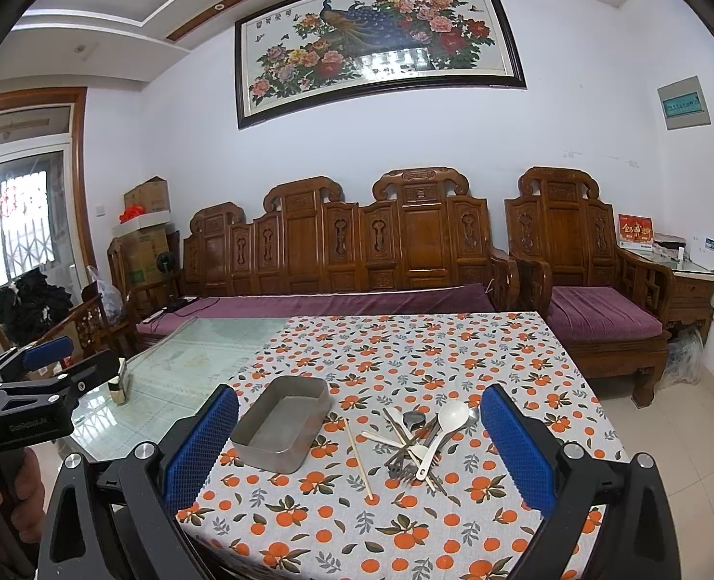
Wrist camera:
The estimated depth of the orange-patterned tablecloth at pixel [401, 535] from the camera is 11 in.
The white spoon at pixel [447, 428] lies at a distance from the empty metal tray at pixel [283, 429] of about 12 in.
From the lens, the empty metal tray at pixel [283, 429] is about 20 in away.
Comparing the white spoon at pixel [447, 428] and pixel [375, 88], the more distant object is pixel [375, 88].
In the real scene, the orange-patterned tablecloth at pixel [401, 535] and the single wooden chopstick at pixel [358, 458] are separated by 6 in, point to point.
distance from pixel [532, 182] to pixel [375, 88] is roughly 40 in
Between the single wooden chopstick at pixel [358, 458] and pixel [373, 496], the one more in the foreground is pixel [373, 496].
